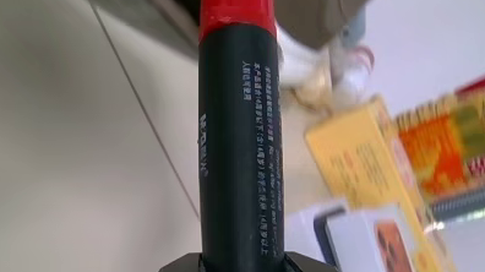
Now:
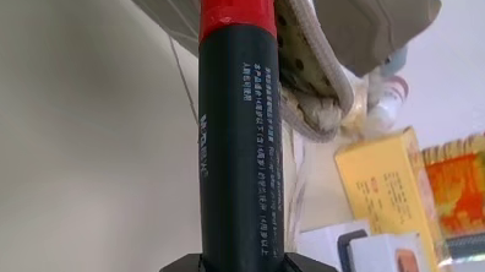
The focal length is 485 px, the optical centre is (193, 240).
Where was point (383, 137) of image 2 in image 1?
[352, 110]
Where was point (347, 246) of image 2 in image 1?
[324, 226]
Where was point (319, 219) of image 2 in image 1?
[295, 202]
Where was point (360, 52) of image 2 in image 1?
[312, 25]
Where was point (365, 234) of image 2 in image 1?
[343, 211]
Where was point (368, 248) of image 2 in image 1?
[346, 225]
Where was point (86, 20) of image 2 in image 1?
[12, 31]
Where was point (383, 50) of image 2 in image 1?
[336, 21]
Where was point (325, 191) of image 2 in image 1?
[298, 173]
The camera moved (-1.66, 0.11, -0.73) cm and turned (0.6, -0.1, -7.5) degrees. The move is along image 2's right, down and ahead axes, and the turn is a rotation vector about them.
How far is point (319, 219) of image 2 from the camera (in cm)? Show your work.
Match in image 1: (295, 202)
Lens distortion: small
Without the rotation = (295, 202) rotated by (-0.6, 0.1, 7.5) degrees = (300, 221)
Parallax in x = 300 - 319 = -19 px
Pixels from centre = 300 - 193 = 107 px
Depth = (focal length * move right - pixels from centre * move ahead) / parallax = (485 * (-1.66) - 107 * (-0.73)) / (-19) = (-805.1 - (-78.11)) / (-19) = -726.99 / (-19) = 38.3 cm
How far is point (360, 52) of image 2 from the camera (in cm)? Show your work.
Match in image 1: (312, 25)
Lens distortion: small
Without the rotation = (312, 25) rotated by (-0.6, 0.1, 7.5) degrees = (339, 48)
Parallax in x = 339 - 360 = -21 px
Pixels from centre = 339 - 193 = 146 px
Depth = (focal length * move right - pixels from centre * move ahead) / parallax = (485 * (-1.66) - 146 * (-0.73)) / (-21) = (-805.1 - (-106.58)) / (-21) = -698.52 / (-21) = 33.3 cm
